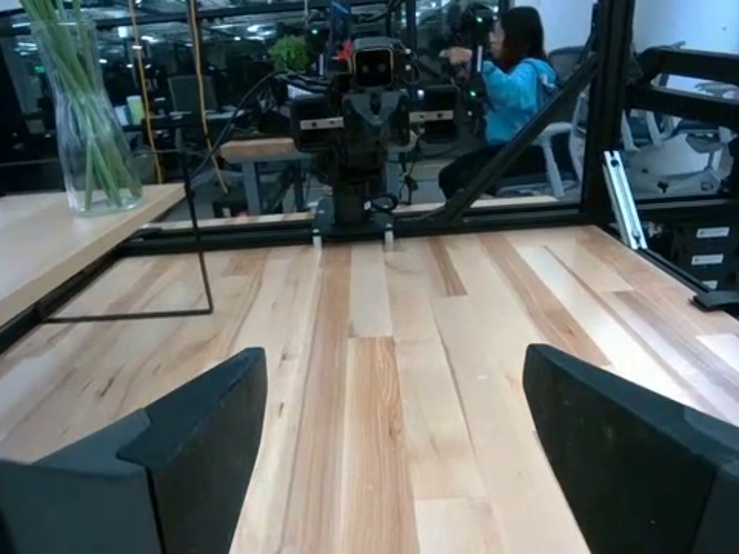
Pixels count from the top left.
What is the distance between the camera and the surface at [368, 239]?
About 751 millimeters.
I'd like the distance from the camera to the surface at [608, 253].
About 644 millimeters.
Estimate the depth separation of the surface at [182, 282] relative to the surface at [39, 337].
About 120 millimeters.
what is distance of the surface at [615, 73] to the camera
About 670 millimeters.
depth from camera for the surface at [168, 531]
About 62 millimeters.
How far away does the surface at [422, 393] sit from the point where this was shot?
About 396 millimeters.
